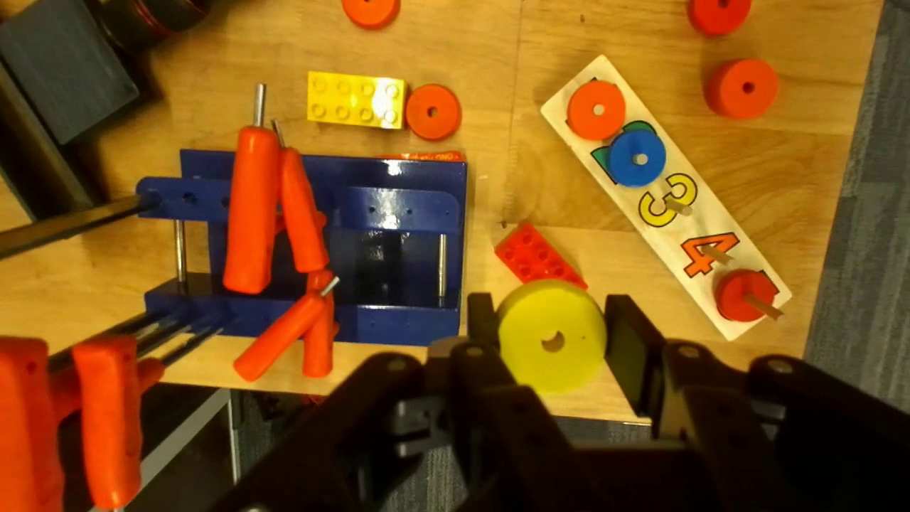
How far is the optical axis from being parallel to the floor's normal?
13 degrees.
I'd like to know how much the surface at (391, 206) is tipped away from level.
2 degrees.
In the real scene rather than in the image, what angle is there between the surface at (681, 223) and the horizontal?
3 degrees.
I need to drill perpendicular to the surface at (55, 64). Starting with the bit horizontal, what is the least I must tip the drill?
88 degrees.
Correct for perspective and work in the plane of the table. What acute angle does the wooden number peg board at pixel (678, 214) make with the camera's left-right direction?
49 degrees.
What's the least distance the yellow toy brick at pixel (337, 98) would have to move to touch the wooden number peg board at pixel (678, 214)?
9.0cm.
